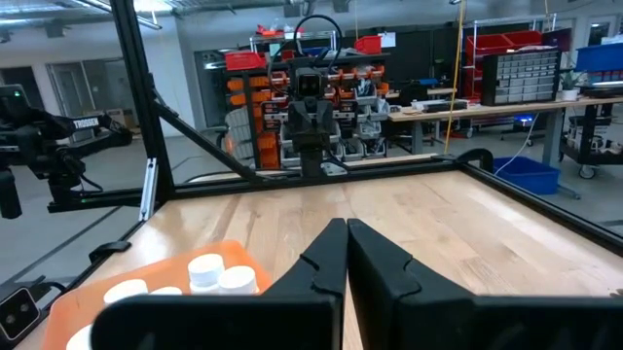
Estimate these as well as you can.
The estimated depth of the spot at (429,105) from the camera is 2.28 meters.
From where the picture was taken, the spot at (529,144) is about 3.30 meters away.
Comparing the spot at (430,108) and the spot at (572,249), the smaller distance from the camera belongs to the spot at (572,249).
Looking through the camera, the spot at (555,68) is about 2.15 meters away.
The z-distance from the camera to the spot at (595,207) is 2.07 meters.
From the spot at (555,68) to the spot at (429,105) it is 0.87 meters.
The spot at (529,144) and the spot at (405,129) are 1.65 meters apart.
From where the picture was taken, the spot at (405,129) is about 2.64 meters away.
